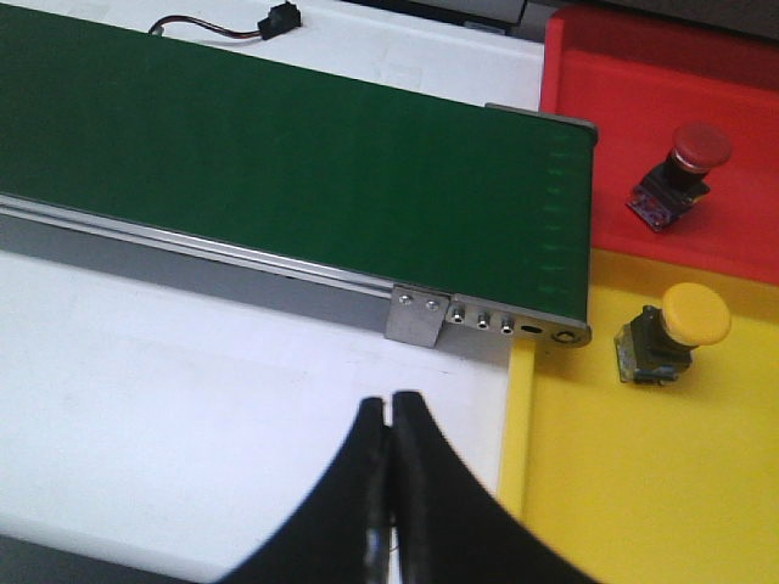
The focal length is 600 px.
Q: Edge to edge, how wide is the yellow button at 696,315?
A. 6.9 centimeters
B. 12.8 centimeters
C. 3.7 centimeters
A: C. 3.7 centimeters
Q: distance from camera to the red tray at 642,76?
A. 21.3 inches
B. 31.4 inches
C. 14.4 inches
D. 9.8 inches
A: A. 21.3 inches
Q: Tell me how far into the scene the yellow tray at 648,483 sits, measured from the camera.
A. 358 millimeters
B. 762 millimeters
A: A. 358 millimeters
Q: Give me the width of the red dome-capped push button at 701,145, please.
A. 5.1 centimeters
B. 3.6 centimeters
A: B. 3.6 centimeters
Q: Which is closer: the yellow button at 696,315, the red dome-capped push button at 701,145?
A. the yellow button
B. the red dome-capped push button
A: A. the yellow button
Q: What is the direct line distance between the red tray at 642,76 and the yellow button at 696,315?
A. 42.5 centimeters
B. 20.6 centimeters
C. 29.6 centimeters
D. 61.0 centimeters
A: C. 29.6 centimeters
